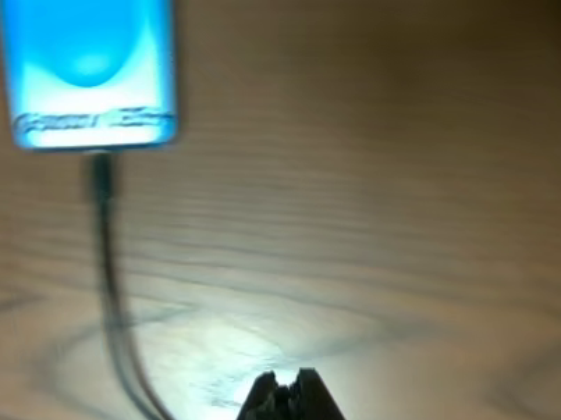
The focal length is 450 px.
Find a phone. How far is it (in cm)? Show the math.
Position in the image: (88, 47)
Opposite edges: (6, 75), (174, 71)
Size in the image = √((174 − 6)² + (75 − 71)²) = 168 px
True size ≈ 7.9 cm
Depth = focal length × true size ÷ size in the image = 450 × 7.9 ÷ 168 = 21.2 cm
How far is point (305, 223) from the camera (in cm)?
21.4
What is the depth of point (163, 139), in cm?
20.9
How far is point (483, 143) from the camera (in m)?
0.203
